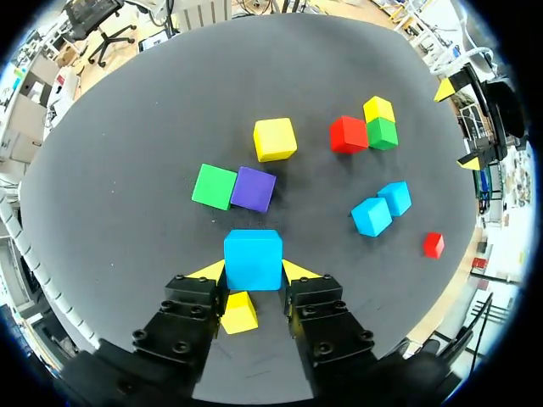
Operator: How far does the camera sit from the yellow cube at (274, 137)?
Robot: ~14.0 centimeters
Operator: need width of the purple cube at (253, 188)
Robot: ~2.8 centimeters
Operator: Compare the depth of the blue cube at (253, 252) and the green cube at (214, 186). Which is farther?
Robot: the green cube
Operator: distance camera the purple cube at (253, 188)
Robot: ~13.7 centimeters
